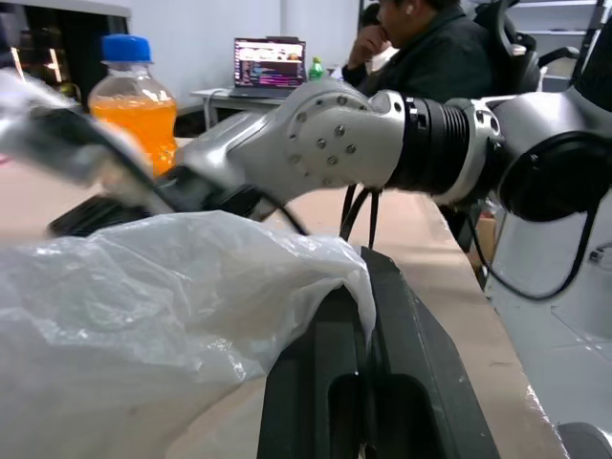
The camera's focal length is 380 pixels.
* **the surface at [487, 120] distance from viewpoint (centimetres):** 22
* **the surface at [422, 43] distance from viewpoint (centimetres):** 90
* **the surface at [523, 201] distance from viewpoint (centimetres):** 22
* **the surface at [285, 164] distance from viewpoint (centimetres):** 22
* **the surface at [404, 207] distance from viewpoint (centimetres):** 41
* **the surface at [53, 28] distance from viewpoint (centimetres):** 109
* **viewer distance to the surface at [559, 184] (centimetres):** 21
